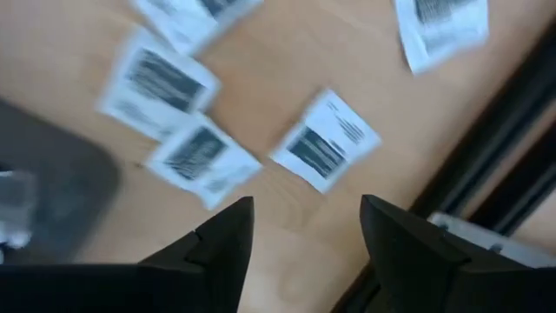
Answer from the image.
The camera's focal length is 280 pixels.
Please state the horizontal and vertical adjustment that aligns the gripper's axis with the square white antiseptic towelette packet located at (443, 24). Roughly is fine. Right by 3 inches, up by 3 inches.
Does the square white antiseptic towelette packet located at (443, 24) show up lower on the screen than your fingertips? No.
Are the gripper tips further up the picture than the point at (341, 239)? Yes.
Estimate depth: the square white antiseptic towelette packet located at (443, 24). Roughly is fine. 6 inches.
